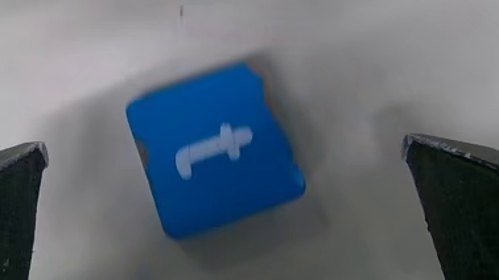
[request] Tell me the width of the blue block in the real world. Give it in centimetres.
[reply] 2.9 cm
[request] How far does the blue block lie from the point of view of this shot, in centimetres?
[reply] 10.9 cm
